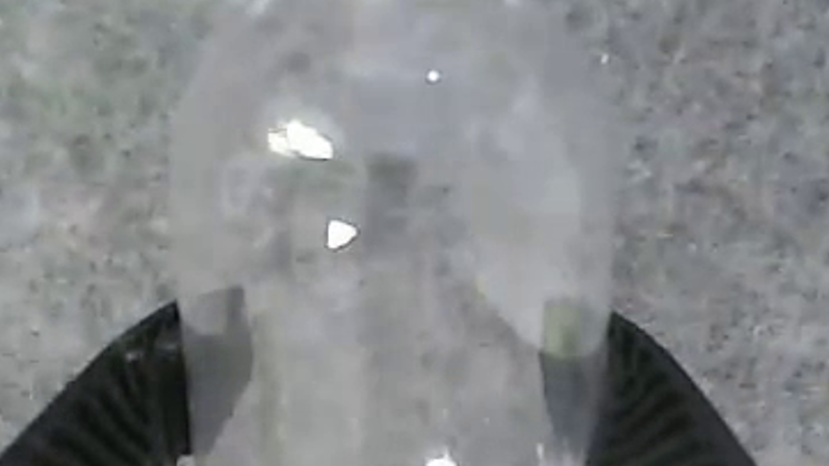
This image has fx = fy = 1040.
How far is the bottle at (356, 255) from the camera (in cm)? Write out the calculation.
True size ≈ 5.7 cm
Endpoints: (175, 255), (609, 255)
Size in the image = 609 − 175 = 434 px
Distance = focal length × true size / size in the image = 1040 × 5.7 / 434 = 13.7 cm
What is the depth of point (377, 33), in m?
0.123
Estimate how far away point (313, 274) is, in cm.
12.8
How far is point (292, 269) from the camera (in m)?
0.128
